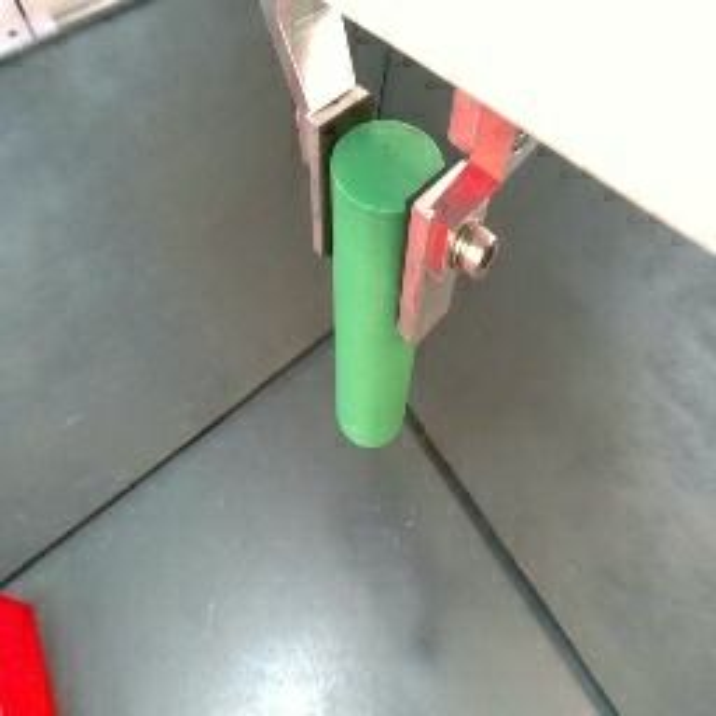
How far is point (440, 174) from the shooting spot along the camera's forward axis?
5.16 inches

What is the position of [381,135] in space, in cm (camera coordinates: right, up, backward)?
(1.0, 5.4, -14.0)

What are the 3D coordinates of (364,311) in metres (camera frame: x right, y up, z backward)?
(0.005, 0.013, -0.151)

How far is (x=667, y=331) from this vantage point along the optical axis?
0.239 metres

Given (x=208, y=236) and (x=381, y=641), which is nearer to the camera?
(x=381, y=641)

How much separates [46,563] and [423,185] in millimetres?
323

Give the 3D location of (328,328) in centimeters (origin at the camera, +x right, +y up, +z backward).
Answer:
(-1.7, 2.0, -36.4)

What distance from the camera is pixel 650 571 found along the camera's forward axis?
0.242 meters

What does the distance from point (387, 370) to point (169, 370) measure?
0.668ft

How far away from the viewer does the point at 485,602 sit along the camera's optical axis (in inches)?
11.22

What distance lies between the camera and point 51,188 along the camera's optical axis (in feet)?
0.895

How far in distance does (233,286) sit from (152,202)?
0.225 feet

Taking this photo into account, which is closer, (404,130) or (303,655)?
(404,130)

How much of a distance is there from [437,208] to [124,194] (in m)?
0.252

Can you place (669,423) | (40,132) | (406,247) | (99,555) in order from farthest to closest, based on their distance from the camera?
(99,555), (40,132), (669,423), (406,247)

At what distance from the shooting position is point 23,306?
0.275 meters

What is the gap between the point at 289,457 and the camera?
1.079 ft

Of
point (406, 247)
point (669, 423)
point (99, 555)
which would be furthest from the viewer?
point (99, 555)

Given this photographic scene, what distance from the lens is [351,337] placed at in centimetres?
16.3

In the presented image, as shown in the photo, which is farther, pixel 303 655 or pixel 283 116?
pixel 283 116

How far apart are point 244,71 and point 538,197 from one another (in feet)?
0.694

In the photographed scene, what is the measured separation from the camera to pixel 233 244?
0.322 metres

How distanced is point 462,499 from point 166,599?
0.687 ft
